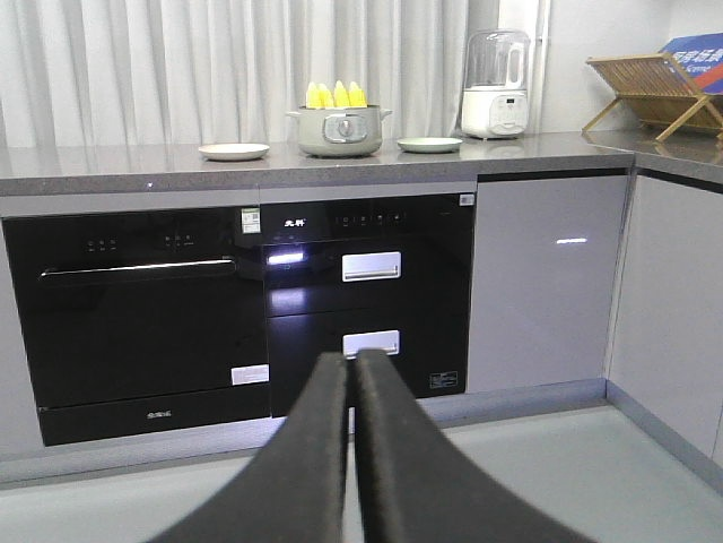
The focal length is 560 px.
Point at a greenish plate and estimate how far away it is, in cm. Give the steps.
Location: (429, 144)
Opposite edges: (398, 145), (460, 145)
Size in pixels = 460 − 398 = 62 px
Real size ≈ 19.3 cm
Depth = focal length × real size ÷ size in pixels = 560 × 19.3 ÷ 62 = 174.3 cm
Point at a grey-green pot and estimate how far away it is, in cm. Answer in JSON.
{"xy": [340, 131], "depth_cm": 159.9}
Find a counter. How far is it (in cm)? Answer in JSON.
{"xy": [124, 170], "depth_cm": 137.3}
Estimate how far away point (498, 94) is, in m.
1.876
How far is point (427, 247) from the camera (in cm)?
153.2
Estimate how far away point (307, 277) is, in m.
1.486
